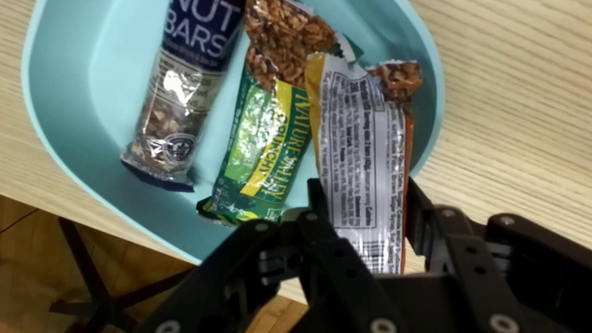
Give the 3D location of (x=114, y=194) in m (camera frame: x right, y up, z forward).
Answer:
(-0.107, -0.016, 0.197)

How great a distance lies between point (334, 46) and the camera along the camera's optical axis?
0.15 metres

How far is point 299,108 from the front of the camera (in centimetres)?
16.7

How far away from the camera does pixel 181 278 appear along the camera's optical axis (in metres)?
1.25

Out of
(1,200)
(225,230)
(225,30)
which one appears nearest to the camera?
(225,30)

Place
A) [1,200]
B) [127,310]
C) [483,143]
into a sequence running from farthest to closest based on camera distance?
[127,310]
[1,200]
[483,143]

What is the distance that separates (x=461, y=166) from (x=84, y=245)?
137.9cm

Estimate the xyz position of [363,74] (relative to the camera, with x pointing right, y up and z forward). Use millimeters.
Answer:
(28, 40, 148)

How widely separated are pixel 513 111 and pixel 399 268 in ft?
0.33

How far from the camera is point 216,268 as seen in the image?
0.10 metres

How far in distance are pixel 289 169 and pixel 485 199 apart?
0.12 meters

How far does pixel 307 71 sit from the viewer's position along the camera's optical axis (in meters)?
0.15

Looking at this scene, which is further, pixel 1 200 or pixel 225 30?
pixel 1 200

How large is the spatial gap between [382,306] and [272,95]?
0.377 feet

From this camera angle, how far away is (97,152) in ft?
0.64

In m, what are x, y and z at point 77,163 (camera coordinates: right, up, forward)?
(-0.122, 0.002, 0.186)

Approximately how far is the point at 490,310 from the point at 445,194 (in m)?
0.14

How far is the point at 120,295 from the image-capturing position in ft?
4.55

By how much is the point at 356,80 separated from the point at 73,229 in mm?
1392

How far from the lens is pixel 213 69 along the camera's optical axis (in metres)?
0.17

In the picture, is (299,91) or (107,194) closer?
(299,91)

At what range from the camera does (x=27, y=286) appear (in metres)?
1.43
